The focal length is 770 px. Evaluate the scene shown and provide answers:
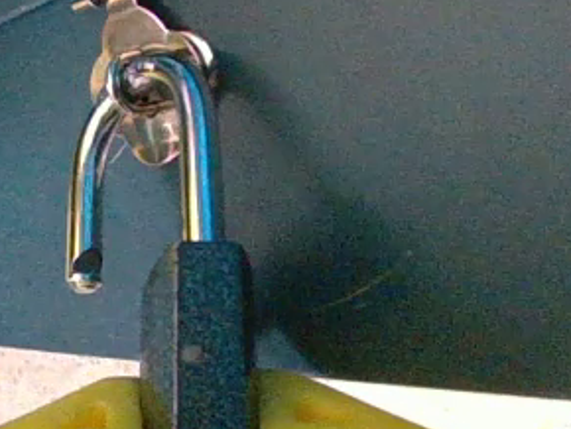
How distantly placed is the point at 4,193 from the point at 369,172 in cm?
7.6

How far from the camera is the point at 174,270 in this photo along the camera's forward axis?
7.9 centimetres

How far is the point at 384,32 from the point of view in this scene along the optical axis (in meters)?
0.09

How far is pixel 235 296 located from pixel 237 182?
30 mm

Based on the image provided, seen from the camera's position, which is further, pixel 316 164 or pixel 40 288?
pixel 40 288

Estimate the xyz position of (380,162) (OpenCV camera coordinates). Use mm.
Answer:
(11, -6, 93)

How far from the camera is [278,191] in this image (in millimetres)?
102

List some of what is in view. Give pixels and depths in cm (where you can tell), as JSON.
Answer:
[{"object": "padlock", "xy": [197, 390], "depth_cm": 7.5}, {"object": "box", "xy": [542, 46]}]

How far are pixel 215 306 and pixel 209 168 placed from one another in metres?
0.02

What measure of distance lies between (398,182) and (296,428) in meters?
0.03

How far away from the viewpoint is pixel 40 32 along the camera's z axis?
122 mm

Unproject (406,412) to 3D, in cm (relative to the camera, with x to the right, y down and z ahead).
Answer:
(3.0, 5.0, 20.7)

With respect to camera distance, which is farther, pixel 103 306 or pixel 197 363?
pixel 103 306

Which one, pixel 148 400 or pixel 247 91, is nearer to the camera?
pixel 148 400

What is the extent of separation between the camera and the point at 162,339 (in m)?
0.08

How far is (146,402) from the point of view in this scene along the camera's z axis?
80mm

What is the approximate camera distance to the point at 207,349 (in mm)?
76

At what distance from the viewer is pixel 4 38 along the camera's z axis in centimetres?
12.8
